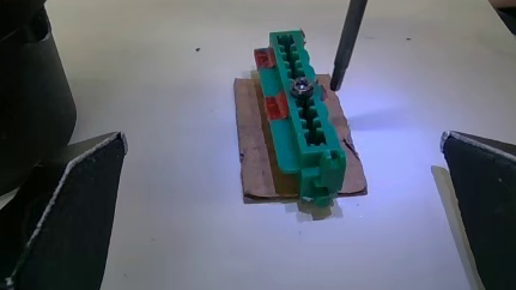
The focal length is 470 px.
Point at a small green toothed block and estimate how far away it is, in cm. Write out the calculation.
Pixel: (305, 140)
Edge pixels: (270, 128), (327, 109)
Span in pixels = sqrt((327 - 270)^2 + (128 - 109)^2) = 60 px
Actual span: about 1.3 cm
Depth = focal length * actual span / span in pixels = 470 * 1.3 / 60 = 10.2 cm
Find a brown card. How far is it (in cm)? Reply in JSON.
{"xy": [263, 182], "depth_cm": 10.6}
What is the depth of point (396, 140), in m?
0.116
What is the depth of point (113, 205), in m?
0.099
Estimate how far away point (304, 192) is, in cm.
10.1
